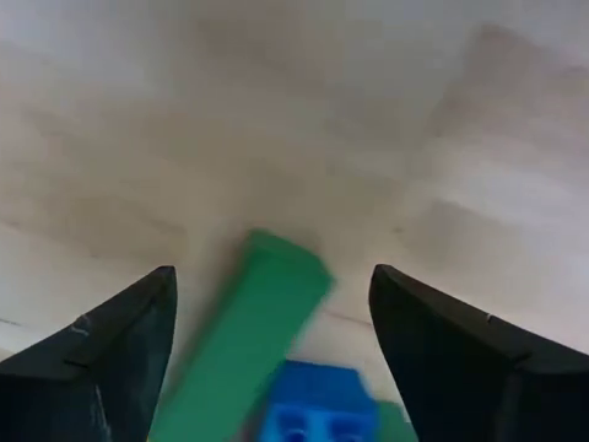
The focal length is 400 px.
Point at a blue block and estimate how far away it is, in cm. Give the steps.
Location: (317, 403)
Edges: (265, 400), (374, 400)
Span in the image = 374 - 265 = 109 px
Real span ≈ 3.4 cm
Distance = focal length · real span / span in the image = 400 · 3.4 / 109 = 12.5 cm
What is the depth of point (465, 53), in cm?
9.7
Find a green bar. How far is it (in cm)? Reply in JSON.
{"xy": [253, 325], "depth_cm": 11.5}
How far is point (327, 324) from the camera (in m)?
0.127
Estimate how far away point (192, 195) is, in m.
0.109
